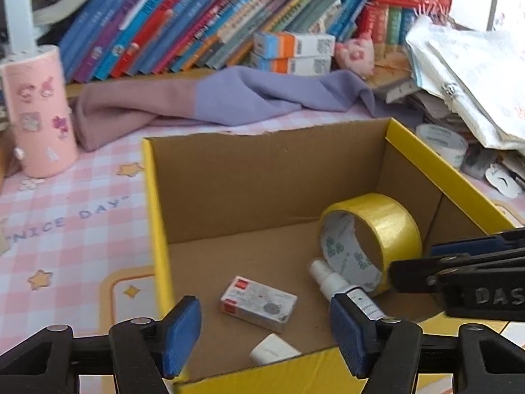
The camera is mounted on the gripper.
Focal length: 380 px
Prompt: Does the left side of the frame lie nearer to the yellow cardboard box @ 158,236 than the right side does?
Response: yes

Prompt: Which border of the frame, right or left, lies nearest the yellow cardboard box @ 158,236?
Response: left

